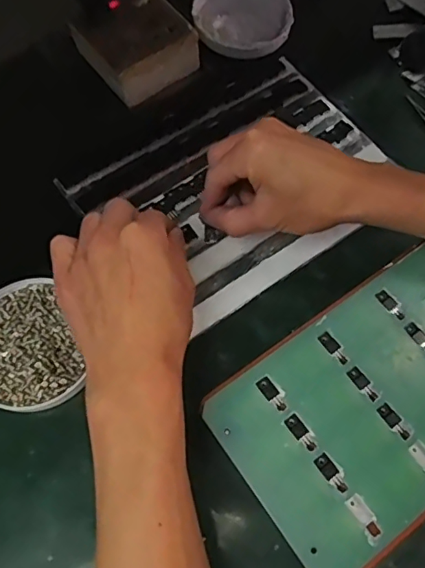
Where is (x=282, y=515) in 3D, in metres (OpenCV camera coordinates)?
(0.046, 0.146, 0.313)

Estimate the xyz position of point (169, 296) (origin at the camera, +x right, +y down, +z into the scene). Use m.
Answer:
(-0.025, 0.008, 0.314)

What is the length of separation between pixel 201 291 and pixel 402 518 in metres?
0.218

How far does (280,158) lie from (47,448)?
0.856 ft

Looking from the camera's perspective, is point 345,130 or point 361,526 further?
point 345,130

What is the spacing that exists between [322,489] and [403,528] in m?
0.055

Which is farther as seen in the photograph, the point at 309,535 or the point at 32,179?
the point at 32,179

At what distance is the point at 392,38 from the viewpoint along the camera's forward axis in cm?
50.1

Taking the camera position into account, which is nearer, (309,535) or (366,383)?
(309,535)

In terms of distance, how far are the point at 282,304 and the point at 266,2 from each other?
33.6 cm

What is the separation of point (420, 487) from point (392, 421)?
4.4 centimetres

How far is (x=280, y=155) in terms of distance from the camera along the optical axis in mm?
338

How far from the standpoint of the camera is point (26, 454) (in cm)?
37.2

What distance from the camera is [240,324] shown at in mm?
391

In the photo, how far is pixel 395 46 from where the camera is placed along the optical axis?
0.499 m

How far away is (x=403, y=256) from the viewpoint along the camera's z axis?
380 mm

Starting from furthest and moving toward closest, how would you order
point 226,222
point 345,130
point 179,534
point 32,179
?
point 32,179 > point 345,130 > point 226,222 > point 179,534

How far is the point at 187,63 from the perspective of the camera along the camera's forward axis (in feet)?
1.625

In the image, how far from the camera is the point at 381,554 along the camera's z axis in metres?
0.298

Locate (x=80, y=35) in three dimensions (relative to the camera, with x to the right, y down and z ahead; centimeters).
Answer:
(-11.9, -23.0, 49.2)

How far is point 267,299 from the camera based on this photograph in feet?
1.311

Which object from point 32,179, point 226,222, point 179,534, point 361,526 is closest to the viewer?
point 179,534

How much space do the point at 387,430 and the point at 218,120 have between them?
30.6 centimetres
